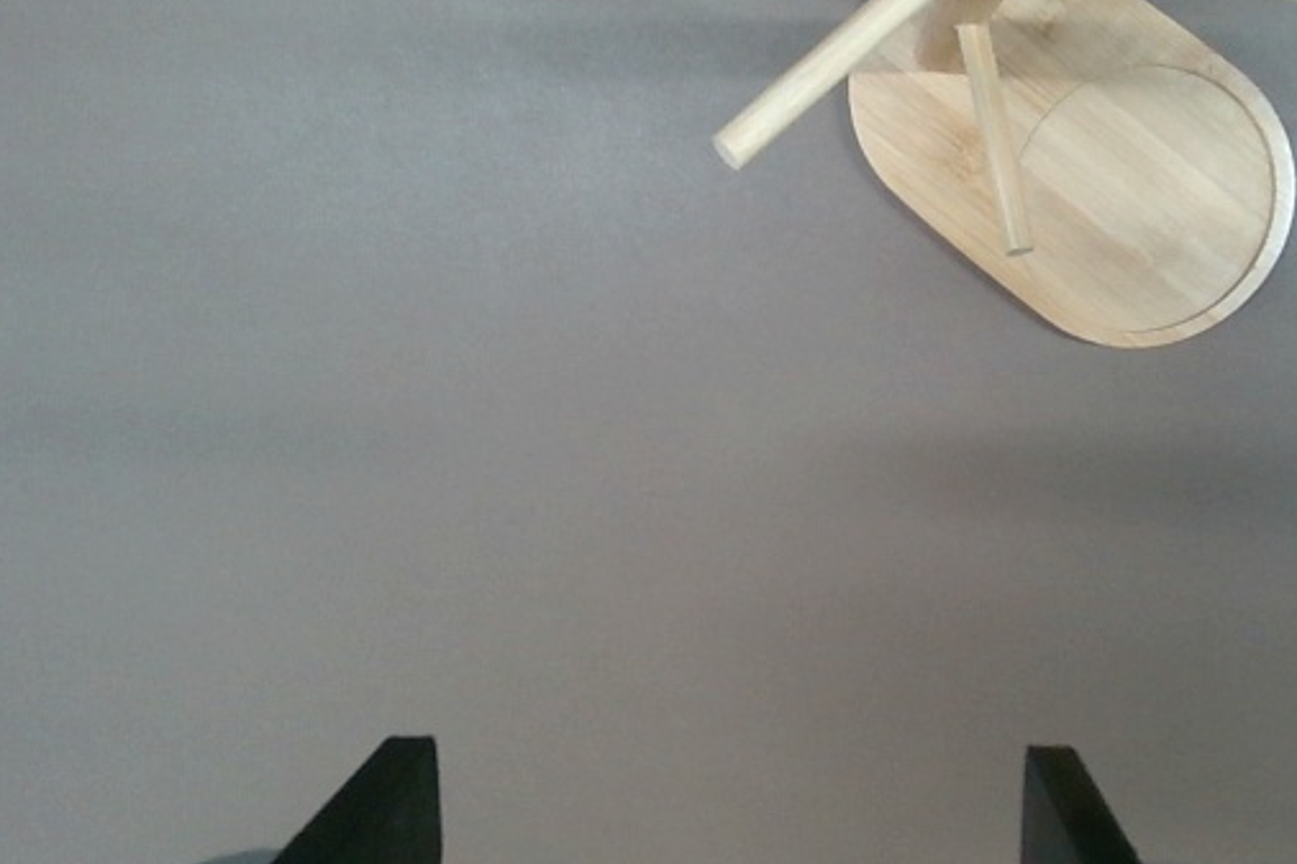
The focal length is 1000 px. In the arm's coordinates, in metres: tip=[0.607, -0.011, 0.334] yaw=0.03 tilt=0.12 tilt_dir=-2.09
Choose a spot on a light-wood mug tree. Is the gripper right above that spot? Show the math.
Light-wood mug tree: pixel (1070, 137)
Going straight down, the gripper lands at: (815, 420)
Offset right in the image ≈ 0.118 m
Offset up in the image ≈ 0.135 m
Image right, in the arm's axes = (cos(yaw), sin(yaw)) = (cos(0.03), sin(0.03)) = (1.000, 0.030)
Image up, in the arm's axes = (-sin(yaw), cos(yaw)) = (-0.030, 1.000)
Move = offset right × image right + offset up × image up = 0.118 × (1.000, 0.030) + 0.135 × (-0.030, 1.000) = (0.114, 0.139) m
Target = tip + move = (0.607, -0.011) + (0.114, 0.139) = (0.721, 0.128) m
Length of the move = √(0.114² + 0.139²) = 0.180 m
Lined up (within 0.02 m)? 0.180 ≥ 0.02, so no
